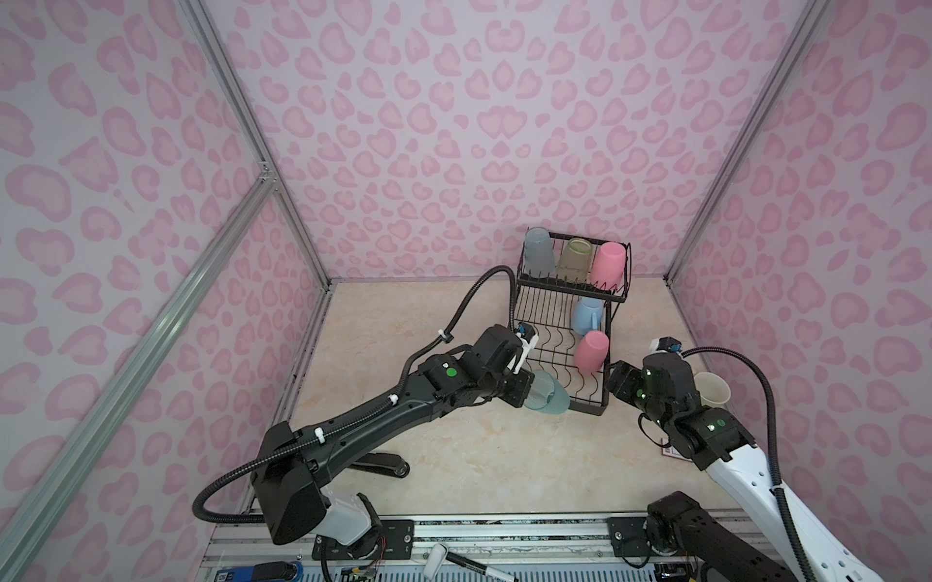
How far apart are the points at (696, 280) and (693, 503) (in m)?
0.732
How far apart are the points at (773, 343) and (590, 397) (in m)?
0.437
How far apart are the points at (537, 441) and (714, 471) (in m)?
0.436
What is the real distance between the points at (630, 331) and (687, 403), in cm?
55.4
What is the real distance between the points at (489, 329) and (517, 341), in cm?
5.2
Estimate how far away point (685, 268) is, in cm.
120.3
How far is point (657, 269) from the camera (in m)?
1.249
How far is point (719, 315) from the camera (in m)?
1.048
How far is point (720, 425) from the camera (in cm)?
51.6
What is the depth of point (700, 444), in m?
0.512
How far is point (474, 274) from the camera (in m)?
1.250
